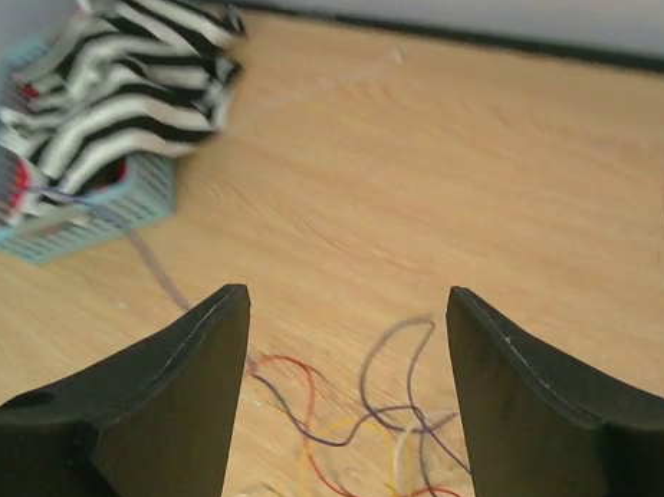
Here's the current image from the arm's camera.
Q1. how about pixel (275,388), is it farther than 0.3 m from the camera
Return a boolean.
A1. True

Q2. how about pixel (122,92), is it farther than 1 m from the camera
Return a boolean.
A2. False

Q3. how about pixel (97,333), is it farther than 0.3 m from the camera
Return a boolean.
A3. True

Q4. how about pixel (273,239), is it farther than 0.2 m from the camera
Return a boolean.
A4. True

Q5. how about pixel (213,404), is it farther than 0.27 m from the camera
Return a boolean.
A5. False

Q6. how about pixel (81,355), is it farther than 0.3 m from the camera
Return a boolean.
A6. True

